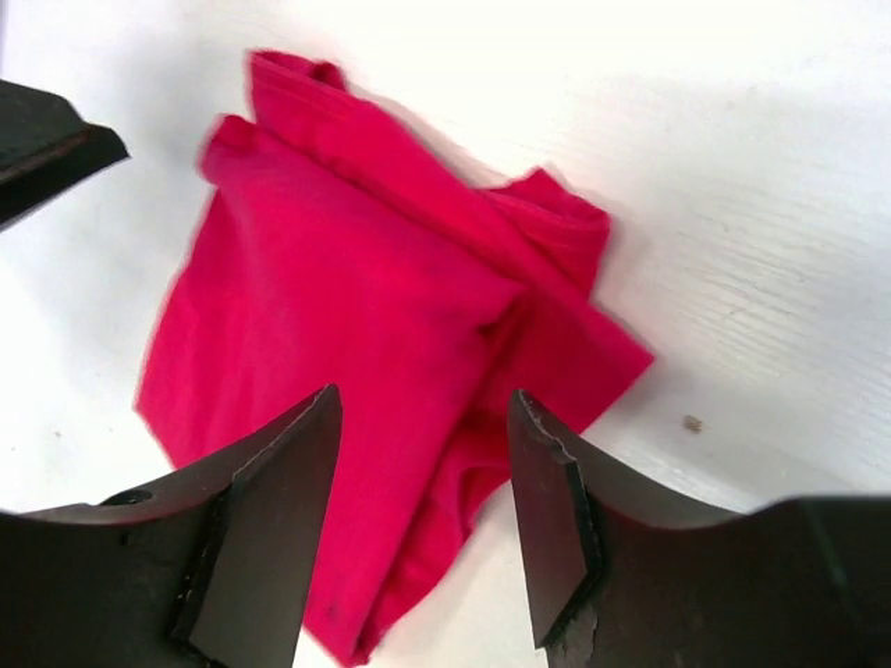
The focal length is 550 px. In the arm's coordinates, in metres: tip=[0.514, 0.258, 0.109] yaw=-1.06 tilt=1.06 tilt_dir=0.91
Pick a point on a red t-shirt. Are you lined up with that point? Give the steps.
Red t-shirt: pixel (350, 350)
Spot straight below the gripper: (544, 393)
Error right in the image ≈ -0.072 m
Error up in the image ≈ 0.016 m
Image right, in the arm's axes = (cos(yaw), sin(yaw)) = (cos(-1.06), sin(-1.06)) = (0.489, -0.872)
Image up, in the arm's axes = (-sin(yaw), cos(yaw)) = (0.872, 0.489)
Move = error right · image right + error up · image up = -0.072 · (0.489, -0.872) + 0.016 · (0.872, 0.489) = (-0.021, 0.071) m
New position = tip + move = (0.514, 0.258) + (-0.021, 0.071) = (0.493, 0.329) m
Length of the move = √((-0.021)² + 0.071²) = 0.074 m
Lined up (within 0.02 m)? 0.074 ≥ 0.02, so no
